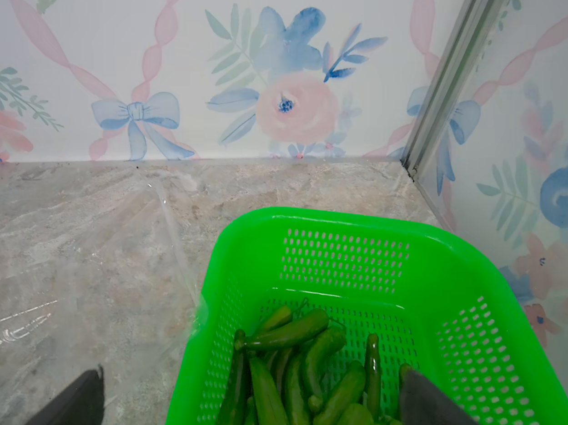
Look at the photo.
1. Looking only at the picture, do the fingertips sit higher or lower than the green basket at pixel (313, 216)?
lower
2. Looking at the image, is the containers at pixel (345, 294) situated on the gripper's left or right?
right
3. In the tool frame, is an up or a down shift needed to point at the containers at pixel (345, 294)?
down
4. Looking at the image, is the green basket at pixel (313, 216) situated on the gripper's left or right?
right
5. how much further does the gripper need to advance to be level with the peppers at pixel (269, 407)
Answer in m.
around 0.084 meters
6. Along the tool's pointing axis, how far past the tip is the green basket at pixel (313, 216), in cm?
around 23.3 centimeters
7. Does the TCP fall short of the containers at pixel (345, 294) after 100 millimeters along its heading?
yep
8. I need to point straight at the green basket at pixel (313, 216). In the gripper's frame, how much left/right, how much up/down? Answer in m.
right 0.055 meters, then down 0.064 meters
